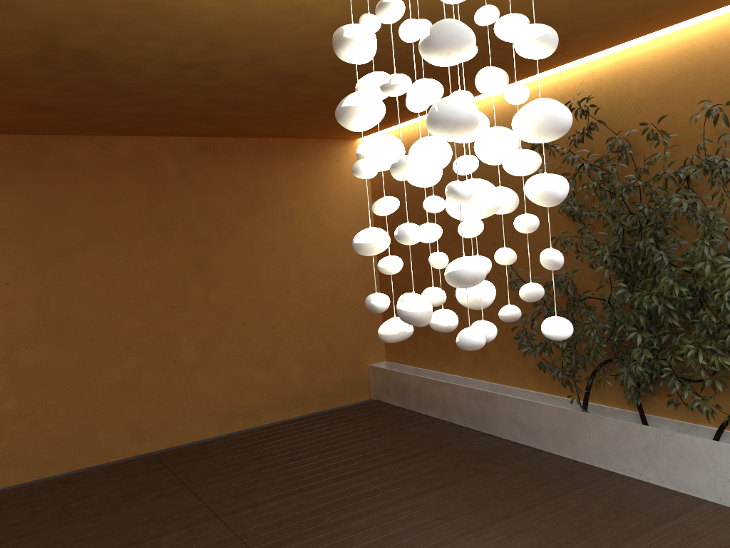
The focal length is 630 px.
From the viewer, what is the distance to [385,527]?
3.98 metres

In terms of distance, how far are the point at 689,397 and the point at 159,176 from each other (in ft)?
16.0

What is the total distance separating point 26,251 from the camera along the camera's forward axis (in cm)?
549

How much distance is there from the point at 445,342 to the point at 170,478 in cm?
290

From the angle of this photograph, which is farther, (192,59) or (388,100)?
(388,100)

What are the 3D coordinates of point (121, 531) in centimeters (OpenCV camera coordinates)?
(-165, 174, 428)

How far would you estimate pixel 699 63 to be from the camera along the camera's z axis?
3.99 metres

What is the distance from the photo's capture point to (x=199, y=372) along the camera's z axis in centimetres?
628

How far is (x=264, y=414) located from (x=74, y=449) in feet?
6.02

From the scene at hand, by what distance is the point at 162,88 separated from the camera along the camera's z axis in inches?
174

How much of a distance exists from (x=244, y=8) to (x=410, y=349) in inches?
180

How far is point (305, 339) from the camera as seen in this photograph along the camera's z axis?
6.90m

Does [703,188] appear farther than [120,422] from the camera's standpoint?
No

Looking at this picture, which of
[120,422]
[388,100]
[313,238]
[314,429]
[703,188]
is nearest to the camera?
[703,188]

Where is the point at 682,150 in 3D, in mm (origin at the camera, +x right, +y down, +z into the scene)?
(2082, -806, 4144)

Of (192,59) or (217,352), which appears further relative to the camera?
(217,352)

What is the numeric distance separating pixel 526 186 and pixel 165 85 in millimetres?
3361

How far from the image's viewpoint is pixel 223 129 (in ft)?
19.8

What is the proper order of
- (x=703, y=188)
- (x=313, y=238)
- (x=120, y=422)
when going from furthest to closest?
(x=313, y=238) → (x=120, y=422) → (x=703, y=188)

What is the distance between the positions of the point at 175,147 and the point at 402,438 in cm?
352

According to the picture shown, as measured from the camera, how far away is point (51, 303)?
5.59 meters

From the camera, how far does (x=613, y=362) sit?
15.6 ft

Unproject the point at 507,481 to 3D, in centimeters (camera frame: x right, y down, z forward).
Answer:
(103, 149, 454)
